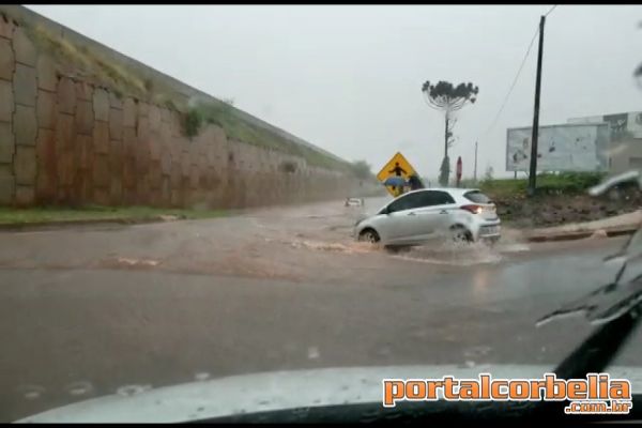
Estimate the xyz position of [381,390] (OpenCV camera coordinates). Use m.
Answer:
(0.26, 0.77, 2.98)

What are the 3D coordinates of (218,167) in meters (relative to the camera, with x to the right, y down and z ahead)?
(-4.68, -2.13, 31.31)

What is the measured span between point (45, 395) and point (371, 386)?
98.5 inches

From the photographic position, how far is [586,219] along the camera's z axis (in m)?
17.8

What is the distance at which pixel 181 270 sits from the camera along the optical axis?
1016 centimetres

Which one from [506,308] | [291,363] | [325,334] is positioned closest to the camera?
[291,363]

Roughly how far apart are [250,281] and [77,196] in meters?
11.7

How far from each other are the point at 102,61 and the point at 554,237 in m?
15.8

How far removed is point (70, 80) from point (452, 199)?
471 inches

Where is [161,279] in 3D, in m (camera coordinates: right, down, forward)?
(-2.15, 0.88, 9.19)

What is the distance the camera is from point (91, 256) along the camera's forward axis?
1089 centimetres

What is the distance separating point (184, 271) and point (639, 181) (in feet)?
26.0

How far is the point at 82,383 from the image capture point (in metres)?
4.70

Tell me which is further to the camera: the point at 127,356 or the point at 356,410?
the point at 127,356

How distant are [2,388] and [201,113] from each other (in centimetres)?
2489

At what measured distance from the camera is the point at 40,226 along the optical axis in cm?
1403

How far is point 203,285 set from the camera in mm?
8906

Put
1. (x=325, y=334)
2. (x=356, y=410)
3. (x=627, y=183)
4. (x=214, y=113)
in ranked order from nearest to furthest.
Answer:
(x=356, y=410)
(x=627, y=183)
(x=325, y=334)
(x=214, y=113)

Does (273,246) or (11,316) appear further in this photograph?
(273,246)

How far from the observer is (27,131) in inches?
673

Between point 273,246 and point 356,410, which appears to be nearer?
point 356,410

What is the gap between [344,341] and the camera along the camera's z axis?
5.91 meters

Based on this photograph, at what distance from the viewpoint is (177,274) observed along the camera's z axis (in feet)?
32.0
